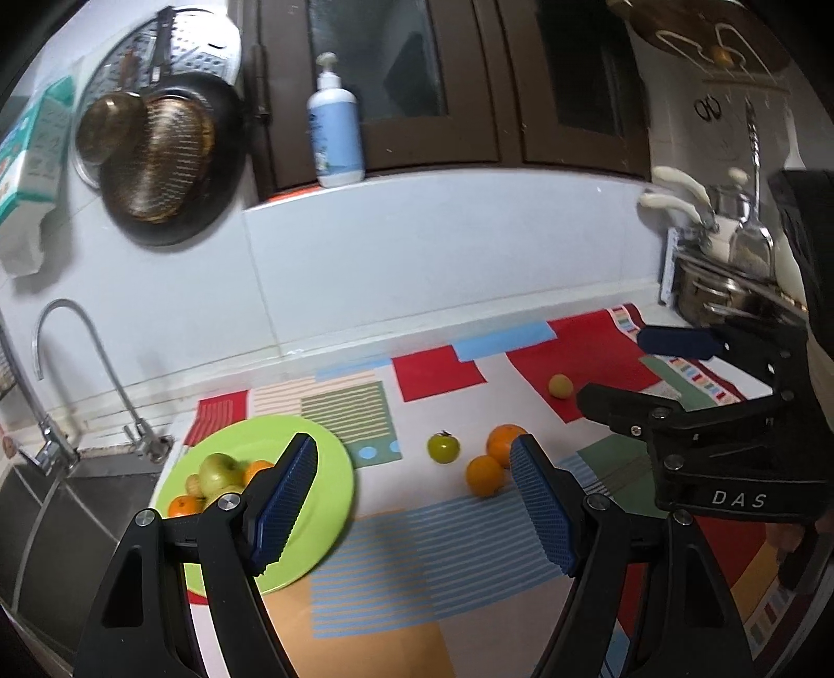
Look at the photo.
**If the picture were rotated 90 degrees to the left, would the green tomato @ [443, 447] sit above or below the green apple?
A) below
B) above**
B)

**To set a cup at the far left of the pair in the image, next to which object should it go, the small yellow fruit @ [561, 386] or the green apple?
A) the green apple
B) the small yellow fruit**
A)

